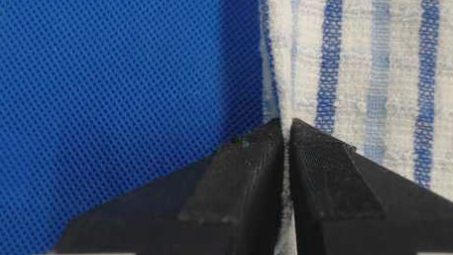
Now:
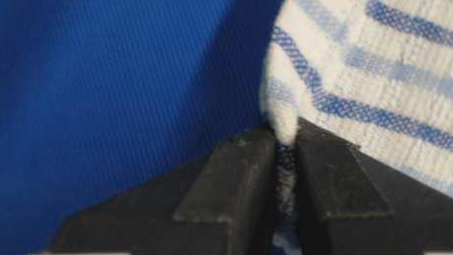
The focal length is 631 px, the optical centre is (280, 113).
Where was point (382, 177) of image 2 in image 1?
on the gripper
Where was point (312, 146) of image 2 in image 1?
on the gripper
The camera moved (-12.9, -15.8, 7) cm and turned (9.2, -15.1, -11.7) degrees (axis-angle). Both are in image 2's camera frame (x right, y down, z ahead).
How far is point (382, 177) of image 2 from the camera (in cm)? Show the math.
Same point in image 1: it moves with the camera, so can't triangulate
Depth by eye ≈ 10.0 cm
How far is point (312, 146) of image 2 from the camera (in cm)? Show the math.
Same point in image 1: it moves with the camera, so can't triangulate
Depth by eye ≈ 12.3 cm
